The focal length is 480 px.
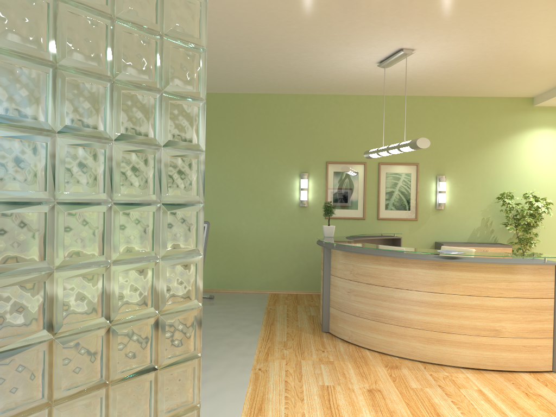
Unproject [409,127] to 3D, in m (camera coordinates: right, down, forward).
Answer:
(2.28, -1.41, 8.37)

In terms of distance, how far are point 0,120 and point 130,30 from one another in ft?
1.81

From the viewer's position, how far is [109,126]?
1.56m

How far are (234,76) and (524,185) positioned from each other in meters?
5.28

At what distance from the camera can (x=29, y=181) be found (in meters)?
1.35

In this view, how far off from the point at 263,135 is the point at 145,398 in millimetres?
7014

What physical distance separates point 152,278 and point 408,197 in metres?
7.22

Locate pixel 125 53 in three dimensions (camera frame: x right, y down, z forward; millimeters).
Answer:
(-507, -515, 1598)

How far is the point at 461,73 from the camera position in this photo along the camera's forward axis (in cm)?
689

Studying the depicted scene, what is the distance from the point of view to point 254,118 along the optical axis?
27.7 feet

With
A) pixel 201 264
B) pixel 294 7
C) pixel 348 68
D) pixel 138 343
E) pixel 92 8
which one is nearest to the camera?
pixel 92 8

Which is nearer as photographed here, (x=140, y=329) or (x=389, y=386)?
(x=140, y=329)

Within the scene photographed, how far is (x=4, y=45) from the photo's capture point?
1272 mm

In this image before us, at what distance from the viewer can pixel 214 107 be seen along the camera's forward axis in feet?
27.7

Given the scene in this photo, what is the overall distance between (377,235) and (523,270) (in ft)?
11.3

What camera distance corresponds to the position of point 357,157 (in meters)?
8.40

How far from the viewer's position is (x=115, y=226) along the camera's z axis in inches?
62.2

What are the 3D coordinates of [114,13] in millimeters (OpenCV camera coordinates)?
(-530, -631, 1560)

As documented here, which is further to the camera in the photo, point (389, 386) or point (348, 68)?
point (348, 68)

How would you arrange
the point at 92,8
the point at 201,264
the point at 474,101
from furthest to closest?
the point at 474,101
the point at 201,264
the point at 92,8

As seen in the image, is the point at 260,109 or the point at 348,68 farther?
the point at 260,109

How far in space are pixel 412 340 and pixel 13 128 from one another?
450cm

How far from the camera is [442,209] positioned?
27.5 feet
